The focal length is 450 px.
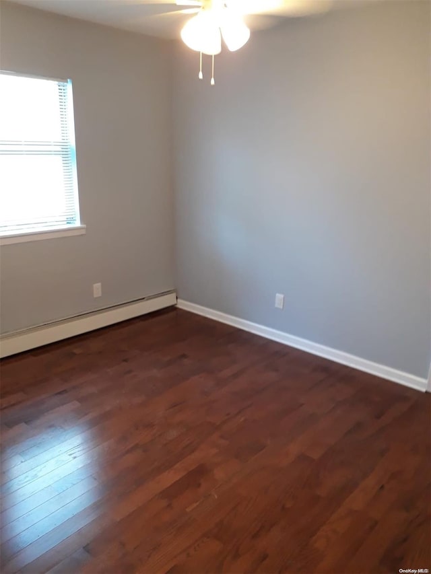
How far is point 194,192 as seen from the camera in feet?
12.7

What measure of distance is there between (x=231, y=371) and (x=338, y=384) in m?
0.71

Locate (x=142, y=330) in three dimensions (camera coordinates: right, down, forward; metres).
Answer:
(-0.60, 0.36, 3.71)

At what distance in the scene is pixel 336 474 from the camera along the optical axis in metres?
2.12

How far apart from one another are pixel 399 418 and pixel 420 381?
422 mm

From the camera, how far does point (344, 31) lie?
2.74m

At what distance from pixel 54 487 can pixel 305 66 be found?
9.38 ft

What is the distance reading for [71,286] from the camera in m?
3.49

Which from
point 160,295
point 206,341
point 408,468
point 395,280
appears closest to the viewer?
point 408,468

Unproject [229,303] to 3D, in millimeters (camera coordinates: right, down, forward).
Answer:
(118, 145, 3854)

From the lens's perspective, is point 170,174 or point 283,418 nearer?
point 283,418

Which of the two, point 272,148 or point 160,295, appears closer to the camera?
point 272,148

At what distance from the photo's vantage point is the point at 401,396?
2.79 m

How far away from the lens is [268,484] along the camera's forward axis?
2.05m

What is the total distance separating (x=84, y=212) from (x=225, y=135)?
125 centimetres

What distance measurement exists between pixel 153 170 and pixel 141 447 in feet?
7.91

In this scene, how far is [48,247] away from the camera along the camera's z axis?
3285 mm

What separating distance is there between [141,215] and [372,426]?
2.45m

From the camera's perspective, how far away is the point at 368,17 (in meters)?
2.63

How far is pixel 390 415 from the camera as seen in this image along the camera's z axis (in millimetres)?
2594

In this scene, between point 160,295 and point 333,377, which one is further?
point 160,295

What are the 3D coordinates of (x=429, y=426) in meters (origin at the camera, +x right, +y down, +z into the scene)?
(1.19, 0.77, 2.49)

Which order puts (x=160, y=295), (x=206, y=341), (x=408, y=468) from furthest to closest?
1. (x=160, y=295)
2. (x=206, y=341)
3. (x=408, y=468)
